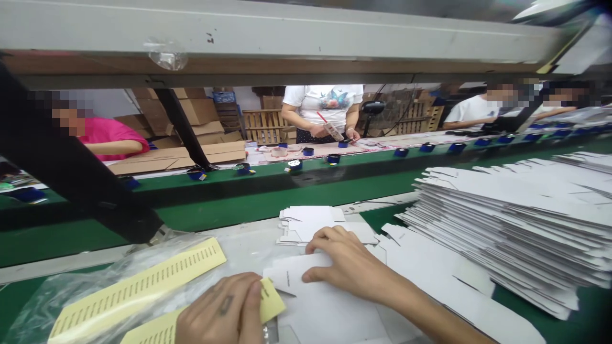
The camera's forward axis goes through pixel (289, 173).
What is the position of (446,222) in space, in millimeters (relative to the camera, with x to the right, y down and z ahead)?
(315, 131, 302)

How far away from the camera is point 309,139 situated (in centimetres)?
103.3

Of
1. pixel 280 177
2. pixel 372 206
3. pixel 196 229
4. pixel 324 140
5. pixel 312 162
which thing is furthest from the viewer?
pixel 324 140

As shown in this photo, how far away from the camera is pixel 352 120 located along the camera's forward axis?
1.026 meters

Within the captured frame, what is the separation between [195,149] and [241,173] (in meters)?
0.218

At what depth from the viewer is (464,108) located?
4.414 ft

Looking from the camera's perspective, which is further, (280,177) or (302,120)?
(302,120)

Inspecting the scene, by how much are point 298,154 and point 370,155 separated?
0.388 meters

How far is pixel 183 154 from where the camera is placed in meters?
0.895

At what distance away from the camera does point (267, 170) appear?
672mm

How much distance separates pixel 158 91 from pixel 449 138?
5.514ft

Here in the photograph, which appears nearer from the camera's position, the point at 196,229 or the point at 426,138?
the point at 196,229

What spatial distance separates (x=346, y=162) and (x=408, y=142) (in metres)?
0.585

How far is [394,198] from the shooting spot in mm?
457

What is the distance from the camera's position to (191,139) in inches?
22.85

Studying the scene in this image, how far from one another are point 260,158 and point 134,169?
60.5 centimetres

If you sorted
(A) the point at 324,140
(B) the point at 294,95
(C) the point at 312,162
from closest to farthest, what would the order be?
1. (C) the point at 312,162
2. (B) the point at 294,95
3. (A) the point at 324,140

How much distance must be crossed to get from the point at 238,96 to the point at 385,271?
3841 millimetres

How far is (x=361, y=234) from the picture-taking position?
0.325 metres

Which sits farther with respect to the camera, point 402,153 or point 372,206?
point 402,153

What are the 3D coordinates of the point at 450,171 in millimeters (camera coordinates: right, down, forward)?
(355, -5, 333)

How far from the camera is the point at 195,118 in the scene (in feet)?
6.398

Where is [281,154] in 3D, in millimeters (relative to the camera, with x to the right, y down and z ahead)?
(-45, -133, 812)
